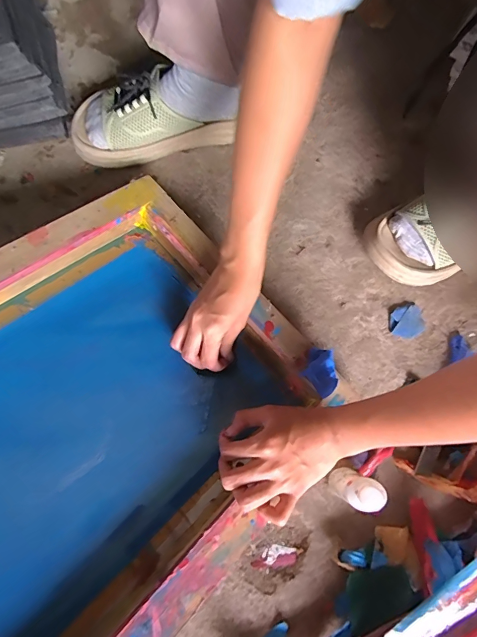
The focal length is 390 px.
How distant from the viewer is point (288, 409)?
0.385m

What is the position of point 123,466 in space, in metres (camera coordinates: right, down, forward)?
(-0.112, 0.145, 0.380)

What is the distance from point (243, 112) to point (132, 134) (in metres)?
0.214

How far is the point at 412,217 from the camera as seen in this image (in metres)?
0.455

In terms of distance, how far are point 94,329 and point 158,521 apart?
0.207 metres

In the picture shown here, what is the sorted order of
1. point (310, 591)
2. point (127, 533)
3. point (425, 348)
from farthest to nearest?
point (425, 348), point (310, 591), point (127, 533)

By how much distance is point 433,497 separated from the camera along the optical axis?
0.452 meters

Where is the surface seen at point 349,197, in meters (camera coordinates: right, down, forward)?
(0.147, -0.160, 0.515)

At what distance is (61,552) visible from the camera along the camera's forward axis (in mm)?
337

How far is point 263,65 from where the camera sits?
11.50 inches

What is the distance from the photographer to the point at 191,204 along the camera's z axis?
1.678ft

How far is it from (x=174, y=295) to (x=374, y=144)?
339 millimetres

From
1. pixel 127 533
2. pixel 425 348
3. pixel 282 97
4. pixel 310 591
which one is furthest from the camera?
pixel 425 348

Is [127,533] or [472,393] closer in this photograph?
[472,393]

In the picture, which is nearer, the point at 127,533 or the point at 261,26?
the point at 261,26

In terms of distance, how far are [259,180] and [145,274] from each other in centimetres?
18.9

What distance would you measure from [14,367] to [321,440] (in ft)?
1.008

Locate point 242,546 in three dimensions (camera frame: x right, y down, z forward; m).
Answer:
(0.003, 0.200, 0.342)

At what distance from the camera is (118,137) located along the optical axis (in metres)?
0.478

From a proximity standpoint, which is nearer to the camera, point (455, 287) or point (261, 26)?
point (261, 26)

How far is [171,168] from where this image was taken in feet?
1.724

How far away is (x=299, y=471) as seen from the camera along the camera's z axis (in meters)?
0.354

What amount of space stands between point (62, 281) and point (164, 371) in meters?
0.152
